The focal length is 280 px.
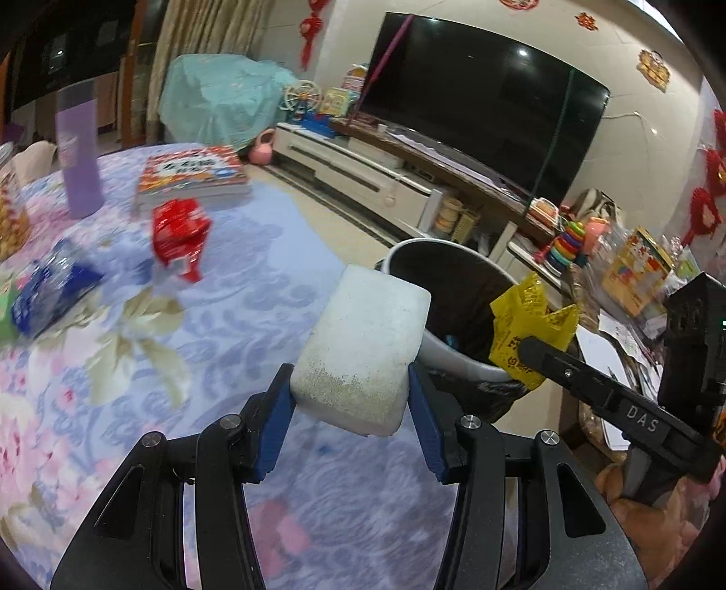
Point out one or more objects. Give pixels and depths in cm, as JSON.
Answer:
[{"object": "table", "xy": [254, 282], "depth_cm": 24.1}, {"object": "bin", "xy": [458, 318], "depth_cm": 38.9}]

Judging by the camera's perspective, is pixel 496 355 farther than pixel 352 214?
No

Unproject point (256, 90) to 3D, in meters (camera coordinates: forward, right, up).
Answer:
(1.390, -0.611, 1.362)

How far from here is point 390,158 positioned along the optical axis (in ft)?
4.095

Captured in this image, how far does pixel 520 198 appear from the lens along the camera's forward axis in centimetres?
104.9

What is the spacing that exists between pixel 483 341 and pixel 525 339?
0.231 m

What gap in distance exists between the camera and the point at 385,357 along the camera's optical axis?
0.368 feet

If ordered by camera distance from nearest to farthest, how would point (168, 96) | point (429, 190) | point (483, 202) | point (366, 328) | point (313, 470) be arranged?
point (366, 328) < point (313, 470) < point (483, 202) < point (429, 190) < point (168, 96)

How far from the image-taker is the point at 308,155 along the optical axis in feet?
4.922

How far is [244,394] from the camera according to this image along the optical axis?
17.2 centimetres

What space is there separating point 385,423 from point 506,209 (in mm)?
1165

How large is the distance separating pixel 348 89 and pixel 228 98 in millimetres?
764

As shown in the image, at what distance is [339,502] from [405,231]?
1283 millimetres

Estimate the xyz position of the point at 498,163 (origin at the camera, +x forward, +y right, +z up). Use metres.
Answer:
(1.035, 0.677, 0.614)

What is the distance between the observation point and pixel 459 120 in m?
1.057

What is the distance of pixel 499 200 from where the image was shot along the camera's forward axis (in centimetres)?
98.9

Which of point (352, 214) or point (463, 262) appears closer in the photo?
point (463, 262)

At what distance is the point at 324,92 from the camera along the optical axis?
4.972 feet
